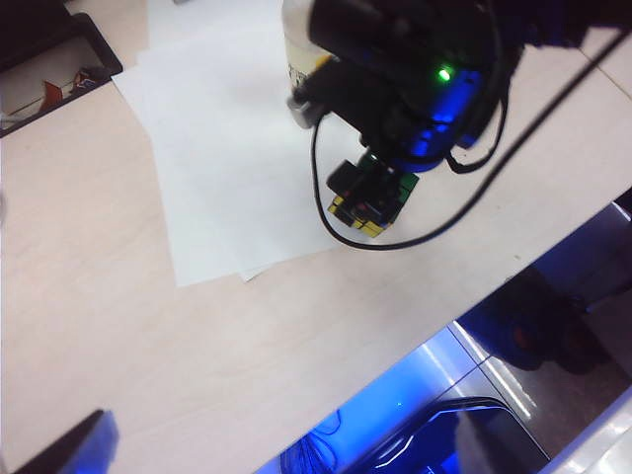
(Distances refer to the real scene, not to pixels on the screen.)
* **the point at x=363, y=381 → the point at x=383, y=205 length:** 18.2 cm
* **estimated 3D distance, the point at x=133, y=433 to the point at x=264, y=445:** 12.0 cm
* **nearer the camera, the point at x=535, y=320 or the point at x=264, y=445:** the point at x=264, y=445
